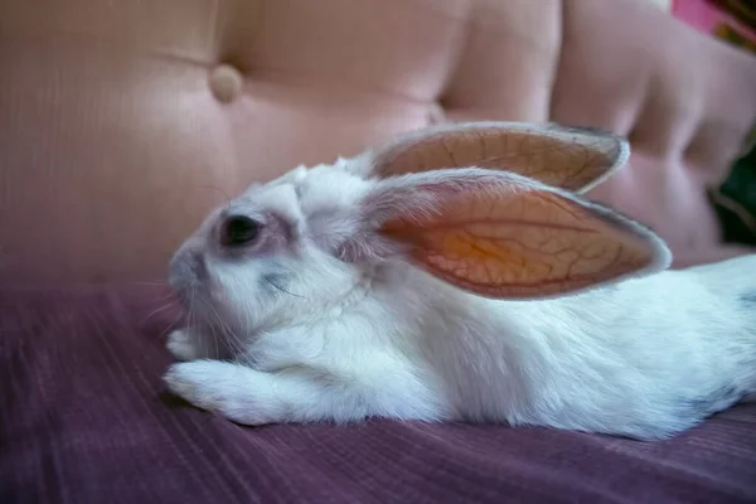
Distance of the spot at (241,379) relative to the white rabbit at pixel (458,294)? Tell me briefly.
Roughly 8.3 cm in a straight line.

distance camera the white rabbit
Tell me briefly.
Close to 36.0 cm.

Could you tell me how far apart the spot at (541,324) and the spot at (28,198) really are? Tell me briefly.
approx 24.6 cm

Which sits further from the lens, the spot at (28,198) or the spot at (425,326)? Tell me briefly.
That would be the spot at (28,198).

Checking: how far is the spot at (241,379) from my camera right now? Tell me briefly.
33.1 cm, roughly.

